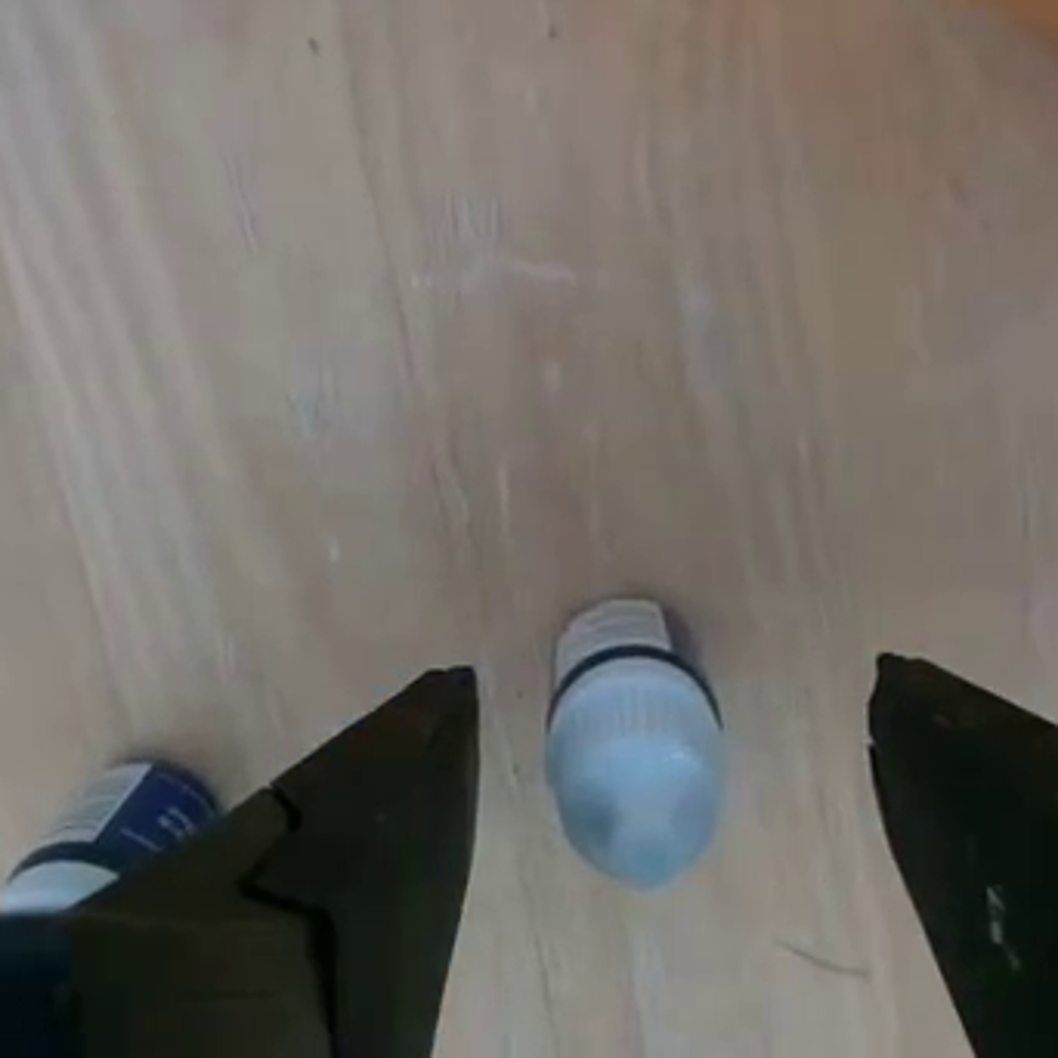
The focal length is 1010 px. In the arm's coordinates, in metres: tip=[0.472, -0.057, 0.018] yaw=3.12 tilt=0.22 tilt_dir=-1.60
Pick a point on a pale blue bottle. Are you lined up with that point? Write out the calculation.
Pale blue bottle: at (632, 740)
Where the gripper would land: (667, 687)
Offset right in the picture ≈ -0.004 m
Offset up in the picture ≈ -0.002 m
Picture right, in the arm's axes = (cos(yaw), sin(yaw)) = (cos(3.12), sin(3.12)) = (-1.000, 0.022)
Picture up, in the arm's axes = (-sin(yaw), cos(yaw)) = (-0.022, -1.000)
Move = offset right × picture right + offset up × picture up = -0.004 × (-1.000, 0.022) + (-0.002) × (-0.022, -1.000) = (0.004, 0.002) m
New position = tip + move = (0.472, -0.057) + (0.004, 0.002) = (0.476, -0.055) m
Length of the move = √(0.004² + 0.002²) = 0.004 m
Lined up (within 0.02 m)? 0.004 < 0.02, so yes
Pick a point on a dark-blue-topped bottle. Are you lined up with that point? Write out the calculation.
Dark-blue-topped bottle: at (109, 821)
Where the gripper would land: (667, 687)
Offset right in the picture ≈ -0.068 m
Offset up in the picture ≈ -0.020 m
Picture right, in the arm's axes = (cos(yaw), sin(yaw)) = (cos(3.12), sin(3.12)) = (-1.000, 0.022)
Picture up, in the arm's axes = (-sin(yaw), cos(yaw)) = (-0.022, -1.000)
Move = offset right × picture right + offset up × picture up = -0.068 × (-1.000, 0.022) + (-0.020) × (-0.022, -1.000) = (0.068, 0.019) m
New position = tip + move = (0.472, -0.057) + (0.068, 0.019) = (0.540, -0.038) m
Length of the move = √(0.068² + 0.019²) = 0.071 m
Lined up (within 0.02 m)? 0.071 ≥ 0.02, so no
